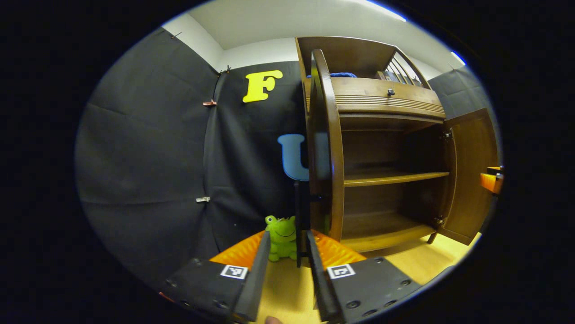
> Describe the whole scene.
A fisheye view shows a gripper with orange and black jaws in front of a brown wooden cabinet with its doors open and empty lower shelves. To the left, black fabric covers the wall, with a yellow letter F and a blue letter U in front of it. A green frog toy sits low down between the jaws, and the floor is a light yellowish colour.
> What distance separates the spot at x=211, y=92 from the green frog toy near x=281, y=236? (in centimeters) Leave out the unit.
117.3
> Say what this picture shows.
A gripper's two jaws point toward a green frog toy beside an open wooden cabinet, with a yellow letter F and a blue letter U against black fabric.
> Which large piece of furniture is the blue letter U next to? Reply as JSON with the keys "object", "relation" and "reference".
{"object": "blue letter U", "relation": "next to", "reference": "wooden cabinet"}
> does the camera sit more than 20 cm from the spot at x=328, y=185
(Y/N)
N
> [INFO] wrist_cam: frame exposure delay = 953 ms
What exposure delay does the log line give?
953 ms
> Range to the green frog toy near x=281, y=236? (in centimeters) Leave out the unit.
51.1
> From this vantage point, how far off is the spot at x=282, y=96? (in centimeters) Leave out the unit.
89.3
